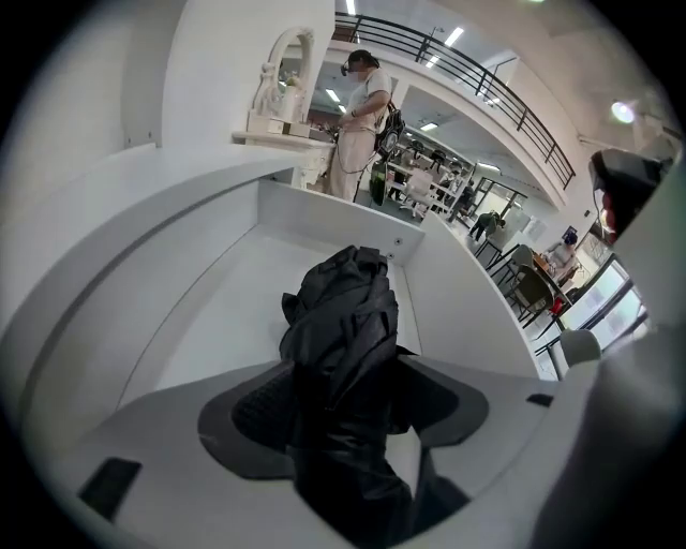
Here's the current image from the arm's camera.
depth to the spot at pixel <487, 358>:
9.9 centimeters
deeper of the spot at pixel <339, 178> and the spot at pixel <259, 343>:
the spot at pixel <339, 178>
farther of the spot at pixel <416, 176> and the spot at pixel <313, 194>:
the spot at pixel <416, 176>
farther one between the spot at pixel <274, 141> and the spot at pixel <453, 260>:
the spot at pixel <274, 141>
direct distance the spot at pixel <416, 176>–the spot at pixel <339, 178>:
233.6 centimeters
